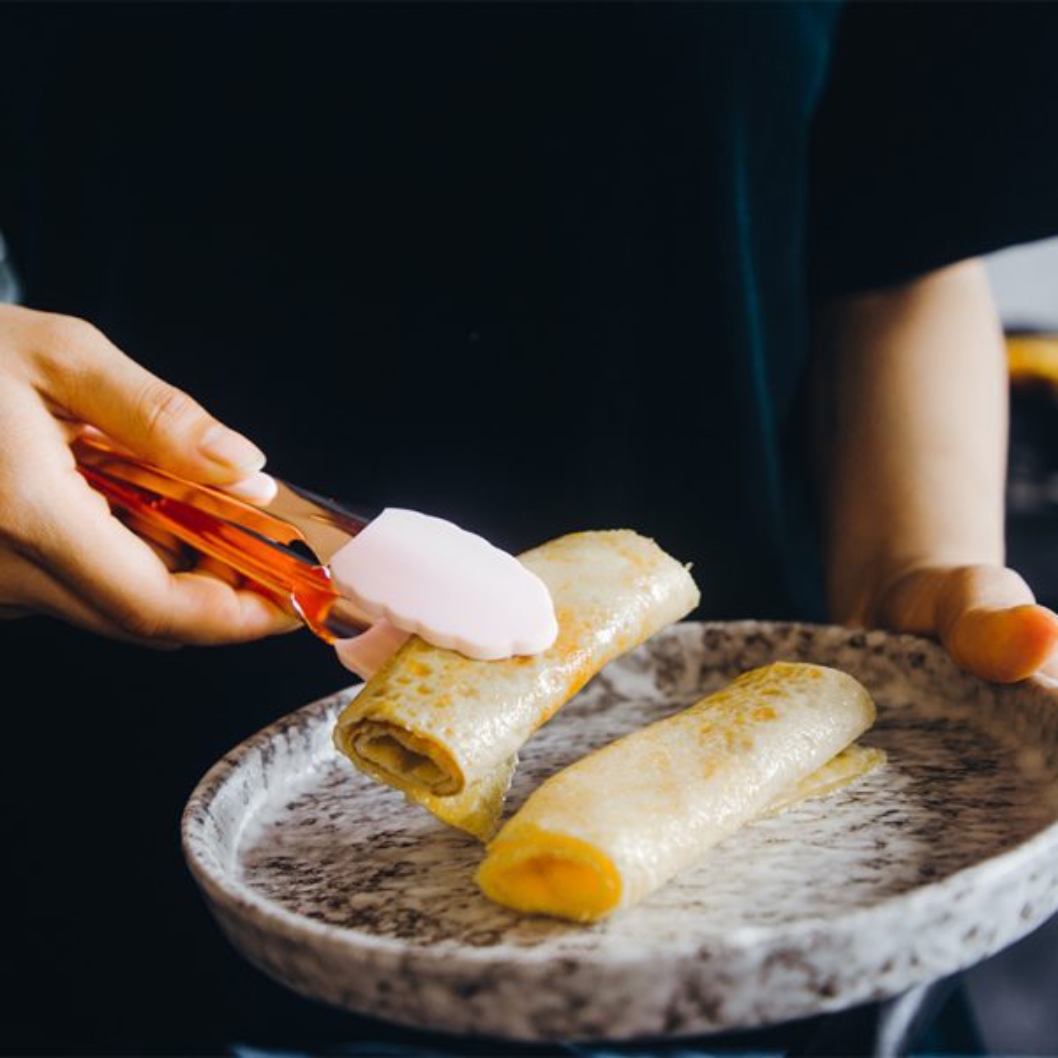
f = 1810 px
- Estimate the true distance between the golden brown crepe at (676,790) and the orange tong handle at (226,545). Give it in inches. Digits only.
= 5.5
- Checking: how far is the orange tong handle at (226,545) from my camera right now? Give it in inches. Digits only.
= 19.1
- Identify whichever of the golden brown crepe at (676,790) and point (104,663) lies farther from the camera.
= point (104,663)
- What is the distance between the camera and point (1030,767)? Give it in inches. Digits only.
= 18.4
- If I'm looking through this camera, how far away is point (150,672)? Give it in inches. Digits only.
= 24.0
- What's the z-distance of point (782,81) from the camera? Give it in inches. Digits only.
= 24.0
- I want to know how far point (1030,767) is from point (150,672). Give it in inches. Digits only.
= 11.6
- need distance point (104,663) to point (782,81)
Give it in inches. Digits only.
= 11.9
